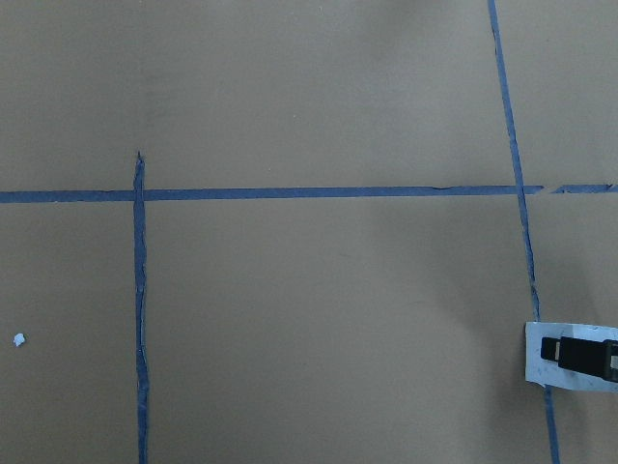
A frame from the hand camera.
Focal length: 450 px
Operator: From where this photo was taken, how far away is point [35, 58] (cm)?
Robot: 40.0
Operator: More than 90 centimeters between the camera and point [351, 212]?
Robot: no
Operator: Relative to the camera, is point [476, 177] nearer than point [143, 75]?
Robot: no
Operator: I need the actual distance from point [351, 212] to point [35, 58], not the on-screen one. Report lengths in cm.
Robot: 32.2
